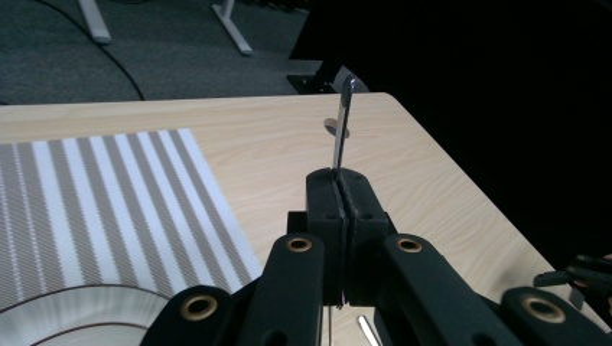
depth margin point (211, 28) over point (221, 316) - 1.91m
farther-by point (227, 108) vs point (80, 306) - 0.23m
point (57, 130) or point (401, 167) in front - point (57, 130)
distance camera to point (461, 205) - 0.55m
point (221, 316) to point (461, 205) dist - 0.58m
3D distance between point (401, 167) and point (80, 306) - 0.47m
